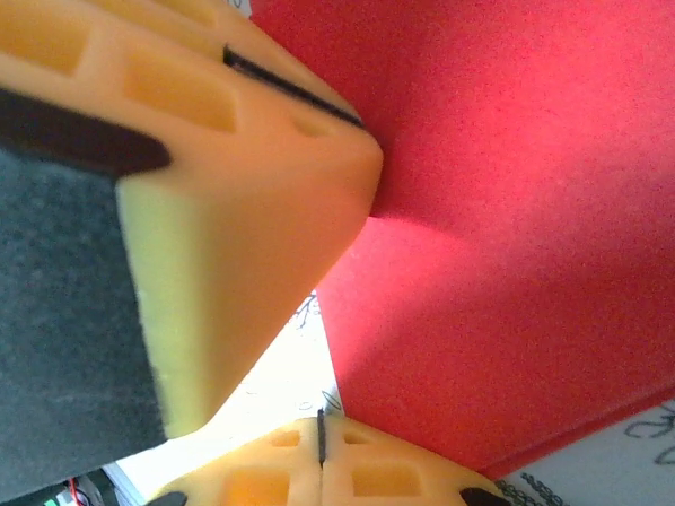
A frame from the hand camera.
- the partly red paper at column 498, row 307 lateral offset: right: 1in
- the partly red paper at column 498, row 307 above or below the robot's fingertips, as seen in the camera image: above
